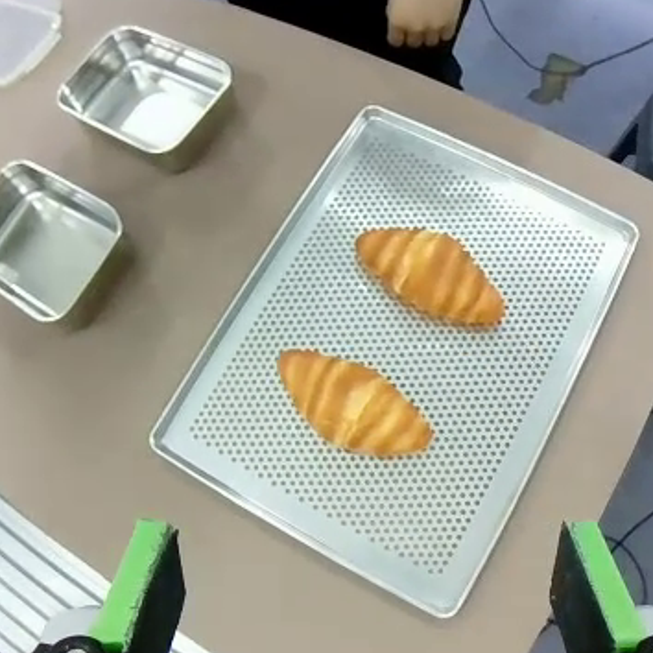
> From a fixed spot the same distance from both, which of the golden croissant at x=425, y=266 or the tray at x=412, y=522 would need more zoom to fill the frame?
the golden croissant
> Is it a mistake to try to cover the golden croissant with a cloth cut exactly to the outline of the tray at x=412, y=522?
no
